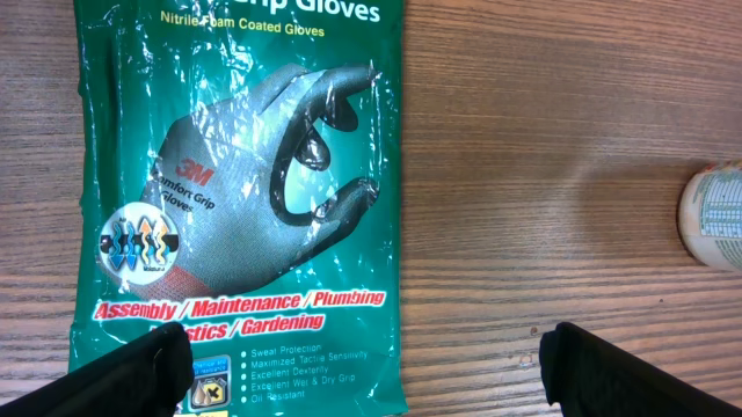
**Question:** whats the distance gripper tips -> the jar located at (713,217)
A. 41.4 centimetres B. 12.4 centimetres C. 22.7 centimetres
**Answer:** C

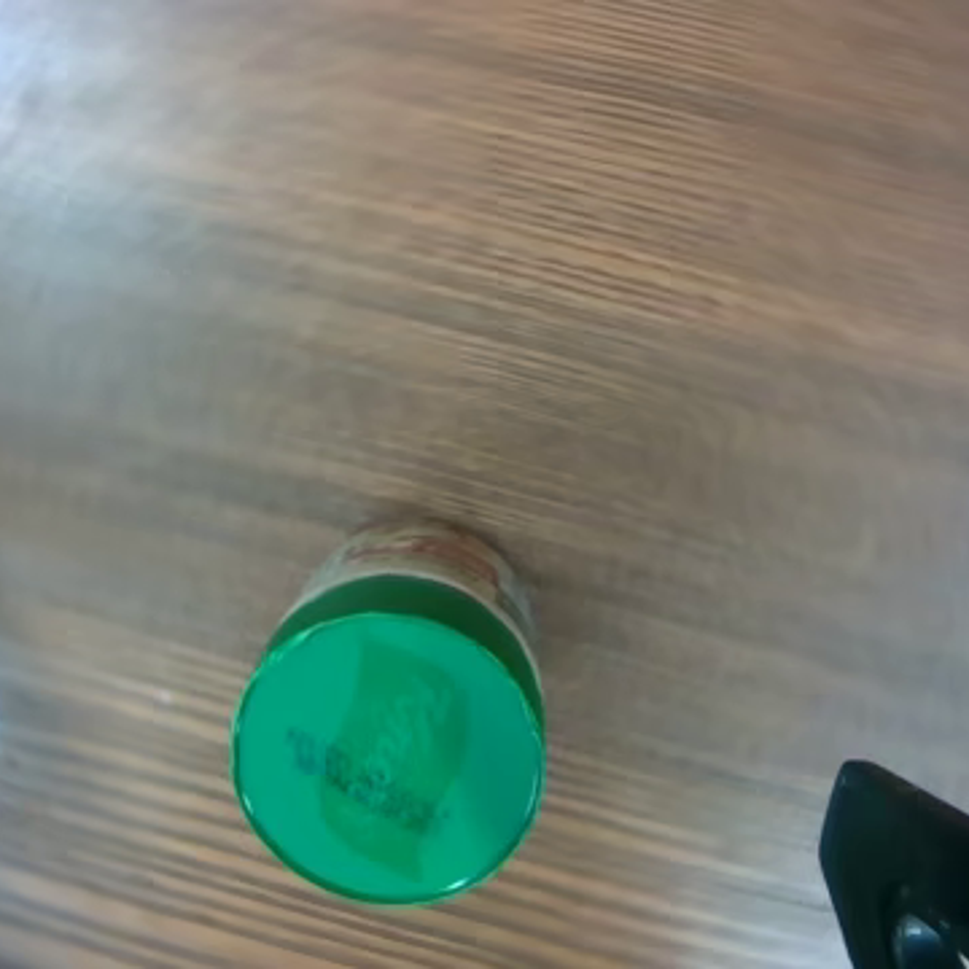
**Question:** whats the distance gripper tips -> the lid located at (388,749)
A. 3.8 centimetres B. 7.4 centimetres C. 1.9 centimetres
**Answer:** B

